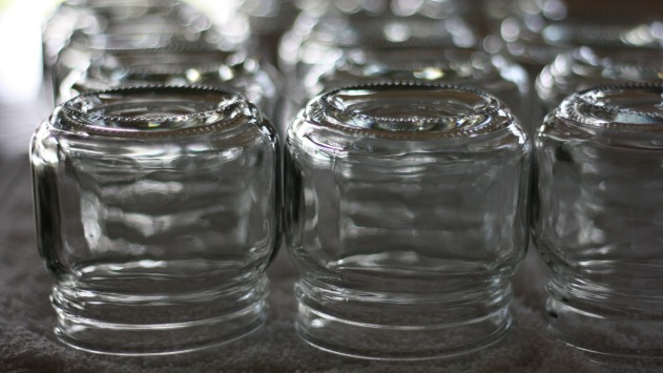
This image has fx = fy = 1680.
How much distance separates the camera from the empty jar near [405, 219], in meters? The camera is 0.533 m from the empty jar near [405, 219].
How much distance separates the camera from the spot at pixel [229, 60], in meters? The camera is 0.689 m from the spot at pixel [229, 60].
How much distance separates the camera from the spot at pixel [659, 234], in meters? The camera is 0.534 m from the spot at pixel [659, 234].
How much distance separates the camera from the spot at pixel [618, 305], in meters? The camera is 0.549 m from the spot at pixel [618, 305].
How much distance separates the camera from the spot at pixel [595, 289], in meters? The camera is 0.550 m from the spot at pixel [595, 289].
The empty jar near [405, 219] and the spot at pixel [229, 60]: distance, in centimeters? 18.1 cm or so.
